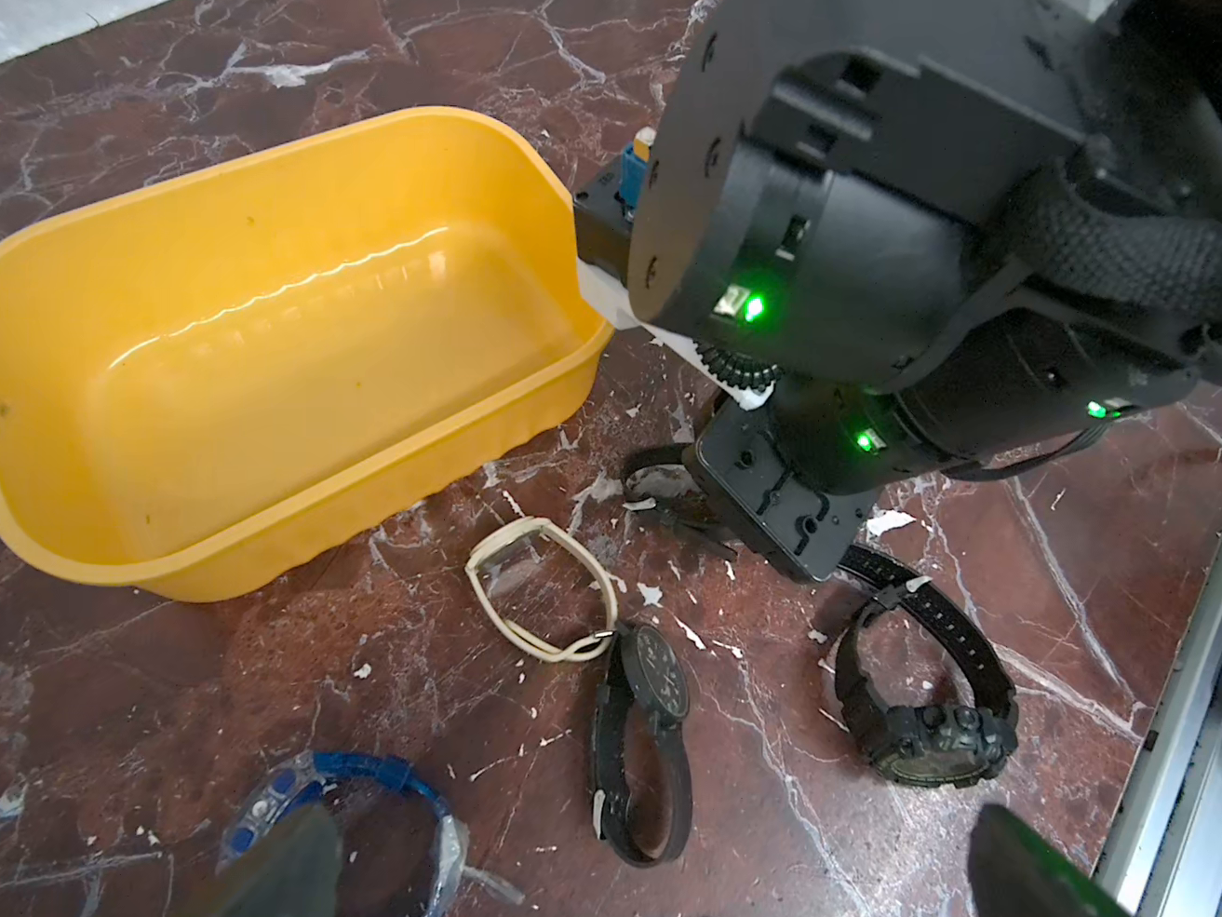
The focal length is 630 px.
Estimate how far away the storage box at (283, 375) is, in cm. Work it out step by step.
True span ≈ 16.8 cm
Endpoints: (217, 166), (337, 546)
Apparent span = √((337 - 217)² + (546 - 166)²) = 398 px
Depth = focal length × true span / apparent span = 630 × 16.8 / 398 = 26.6 cm
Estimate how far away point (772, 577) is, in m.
0.310
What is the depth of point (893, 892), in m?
0.259
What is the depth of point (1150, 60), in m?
0.117
